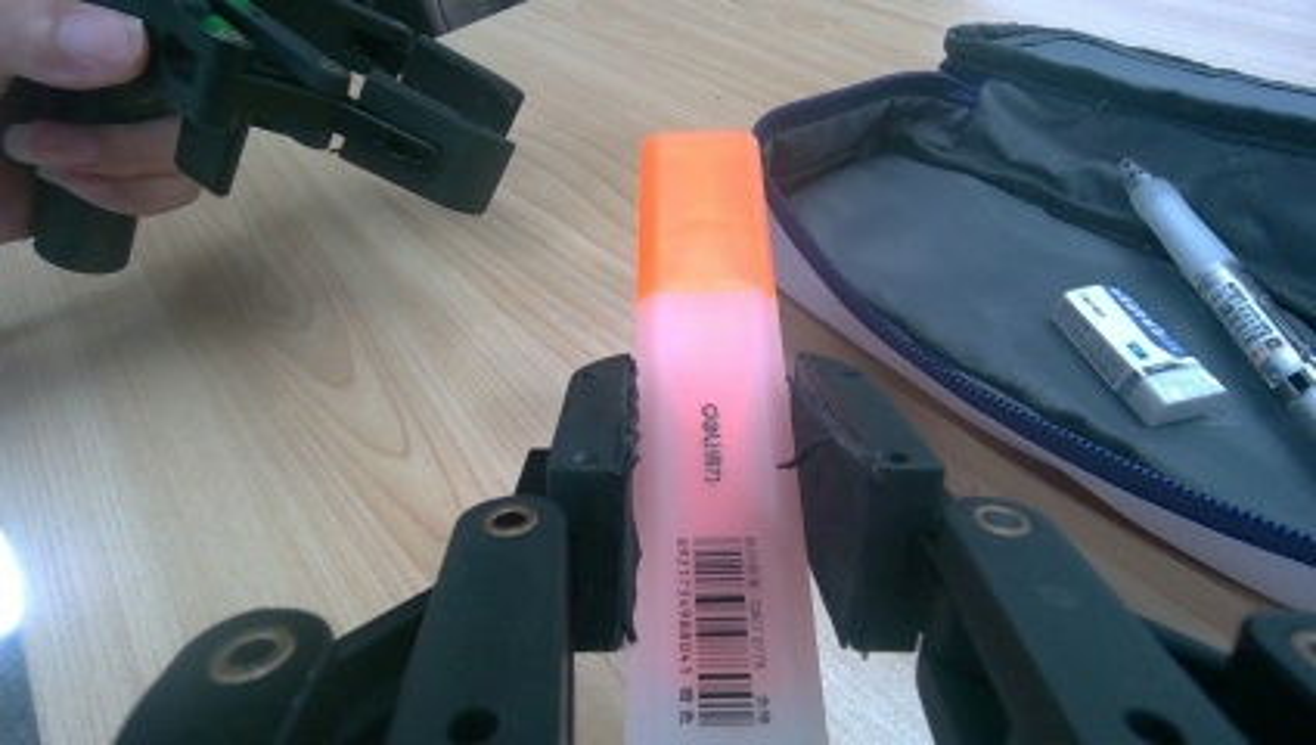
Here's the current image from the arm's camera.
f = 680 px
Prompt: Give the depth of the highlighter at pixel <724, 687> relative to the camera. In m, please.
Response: around 0.07 m

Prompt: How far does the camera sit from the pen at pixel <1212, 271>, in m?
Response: around 0.19 m

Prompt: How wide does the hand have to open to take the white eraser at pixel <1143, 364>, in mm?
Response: around 21 mm

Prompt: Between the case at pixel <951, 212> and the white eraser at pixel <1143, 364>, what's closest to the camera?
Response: the white eraser

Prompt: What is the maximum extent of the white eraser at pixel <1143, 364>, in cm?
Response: around 4 cm

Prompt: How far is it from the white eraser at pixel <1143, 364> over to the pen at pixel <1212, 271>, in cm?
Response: around 4 cm

